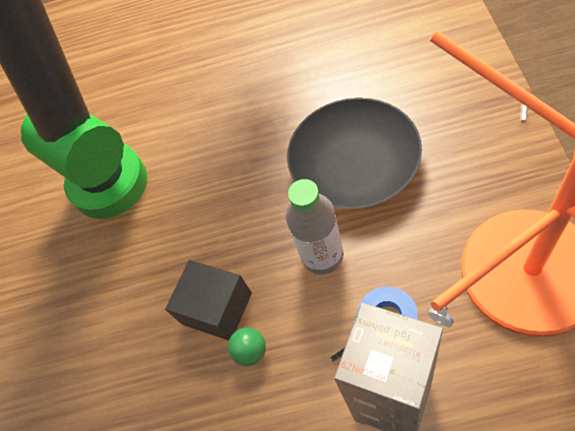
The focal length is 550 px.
Q1. Distance from the bowl located at (x=355, y=152) to the box located at (x=209, y=299)? In millimeters, please. Leave out the unit.
A1. 283

Q2. Distance from the bottle located at (x=314, y=228) to the point at (x=504, y=68)? In millimeters, please. Leave out the unit.
A2. 401

Q3. Distance from the point at (x=97, y=133) to the ball located at (x=246, y=346)? In millimeters, please. Leave out the unit.
A3. 311

Q4. Distance from the point at (x=511, y=87) to the point at (x=388, y=292)? In millimeters, please. Leave out the unit.
A4. 286

Q5. Distance from the point at (x=44, y=136) to the point at (x=338, y=136)? In millimeters, please. Leave out the unit.
A5. 369

